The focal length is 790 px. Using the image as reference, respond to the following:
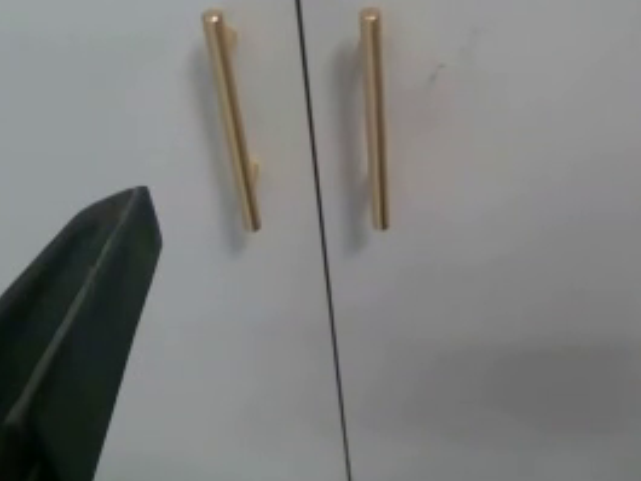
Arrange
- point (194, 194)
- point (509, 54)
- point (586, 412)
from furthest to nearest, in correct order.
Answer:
point (586, 412) > point (194, 194) > point (509, 54)

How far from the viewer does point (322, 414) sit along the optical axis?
26.00 inches

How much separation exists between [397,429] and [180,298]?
231 mm

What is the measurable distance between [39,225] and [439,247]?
25.7cm

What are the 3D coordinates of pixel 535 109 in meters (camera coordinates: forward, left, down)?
(0.446, -0.124, -0.075)

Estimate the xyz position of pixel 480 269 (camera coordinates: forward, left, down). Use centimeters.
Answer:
(53.6, -11.1, 2.0)

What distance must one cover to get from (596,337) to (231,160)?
317 millimetres

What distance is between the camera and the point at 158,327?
588 mm

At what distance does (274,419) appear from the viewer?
0.664m

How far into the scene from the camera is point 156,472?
2.389 ft

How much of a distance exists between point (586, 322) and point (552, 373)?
0.207 feet

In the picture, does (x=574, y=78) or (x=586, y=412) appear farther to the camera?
(x=586, y=412)

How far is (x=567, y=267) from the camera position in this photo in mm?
531

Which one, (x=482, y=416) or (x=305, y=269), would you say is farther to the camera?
(x=482, y=416)

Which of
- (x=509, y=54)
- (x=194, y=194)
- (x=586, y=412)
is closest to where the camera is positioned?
(x=509, y=54)

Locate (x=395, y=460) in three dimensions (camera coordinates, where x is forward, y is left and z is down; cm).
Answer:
(70.7, -6.9, 19.8)

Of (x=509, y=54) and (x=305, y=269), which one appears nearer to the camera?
(x=509, y=54)

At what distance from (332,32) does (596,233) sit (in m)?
0.224

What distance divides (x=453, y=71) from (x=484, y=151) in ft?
0.192

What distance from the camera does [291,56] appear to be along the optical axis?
429mm

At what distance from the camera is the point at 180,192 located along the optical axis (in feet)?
1.630

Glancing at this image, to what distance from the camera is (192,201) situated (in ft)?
1.644

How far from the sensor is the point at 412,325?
578 mm
